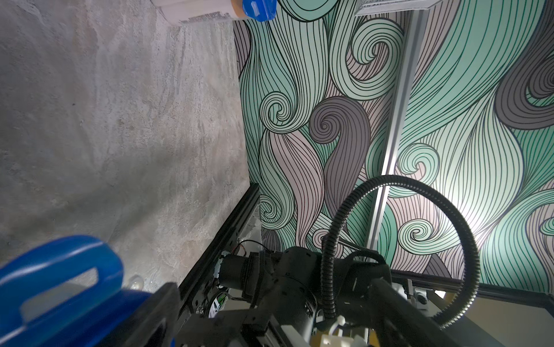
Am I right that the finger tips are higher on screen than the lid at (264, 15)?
no

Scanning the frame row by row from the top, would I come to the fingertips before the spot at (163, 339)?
yes

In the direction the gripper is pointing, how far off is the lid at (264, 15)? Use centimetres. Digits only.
22.8

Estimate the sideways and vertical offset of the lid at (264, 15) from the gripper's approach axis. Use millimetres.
left: 10; up: 145

